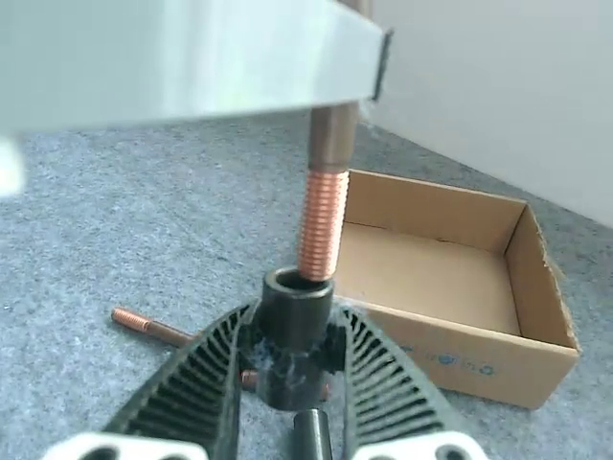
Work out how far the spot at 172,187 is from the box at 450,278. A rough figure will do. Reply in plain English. Straight-line distance, the spot at 172,187 to the box at 450,278: 27 cm.
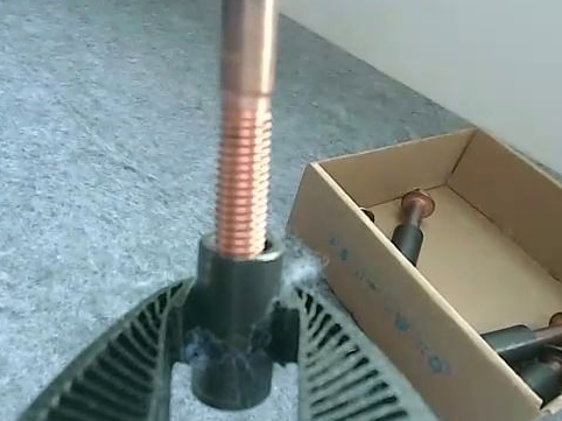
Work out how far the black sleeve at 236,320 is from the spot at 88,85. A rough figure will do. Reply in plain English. Straight-line distance, the black sleeve at 236,320 to the spot at 88,85: 33 cm.
